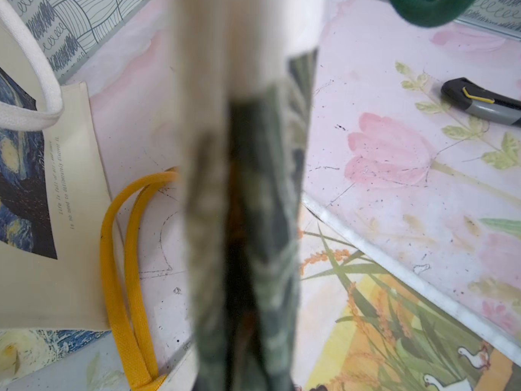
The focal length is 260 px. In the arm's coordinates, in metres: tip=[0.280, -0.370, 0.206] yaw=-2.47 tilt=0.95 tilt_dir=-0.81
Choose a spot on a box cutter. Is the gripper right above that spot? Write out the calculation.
Box cutter: pixel (493, 107)
Where the gripper would land: (265, 316)
Error right in the image ≈ 0.284 m
Error up in the image ≈ 0.208 m
Image right, in the arm's axes = (cos(yaw), sin(yaw)) = (cos(-2.47), sin(-2.47)) = (-0.783, -0.622)
Image up, in the arm's axes = (-sin(yaw), cos(yaw)) = (0.622, -0.783)
Move = error right × image right + error up × image up = 0.284 × (-0.783, -0.622) + 0.208 × (0.622, -0.783) = (-0.093, -0.340) m
Goal = tip + move = (0.280, -0.370) + (-0.093, -0.340) = (0.187, -0.710) m
Length of the move = √((-0.093)² + (-0.340)²) = 0.352 m
Lined up (within 0.02 m)? 0.352 ≥ 0.02, so no
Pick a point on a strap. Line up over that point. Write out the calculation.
Strap: pixel (136, 352)
Where the gripper would land: (265, 316)
Error right in the image ≈ -0.124 m
Error up in the image ≈ -0.029 m
Image right, in the arm's axes = (cos(yaw), sin(yaw)) = (cos(-2.47), sin(-2.47)) = (-0.783, -0.622)
Image up, in the arm's axes = (-sin(yaw), cos(yaw)) = (0.622, -0.783)
Move = error right × image right + error up × image up = -0.124 × (-0.783, -0.622) + (-0.029) × (0.622, -0.783) = (0.079, 0.100) m
Goal = tip + move = (0.280, -0.370) + (0.079, 0.100) = (0.359, -0.270) m
Length of the move = √(0.079² + 0.100²) = 0.127 m
Lined up before moving (within 0.02 m)? 0.127 ≥ 0.02, so no
